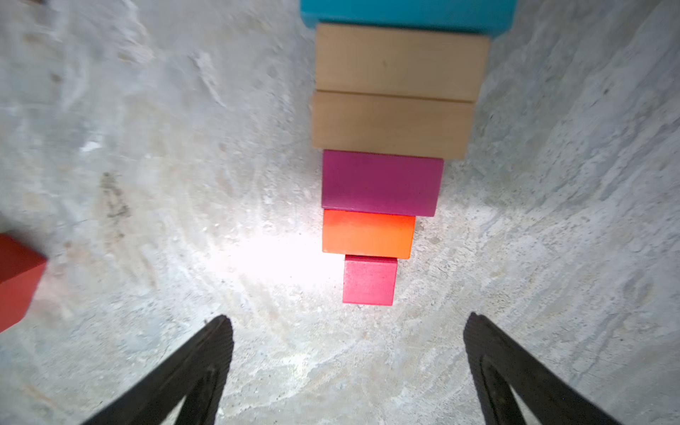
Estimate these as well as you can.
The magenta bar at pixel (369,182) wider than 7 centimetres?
No.
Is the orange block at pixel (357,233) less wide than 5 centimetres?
Yes.
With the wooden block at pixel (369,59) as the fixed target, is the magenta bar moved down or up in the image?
Up.
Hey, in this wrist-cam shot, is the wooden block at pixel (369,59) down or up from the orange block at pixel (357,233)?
Up.
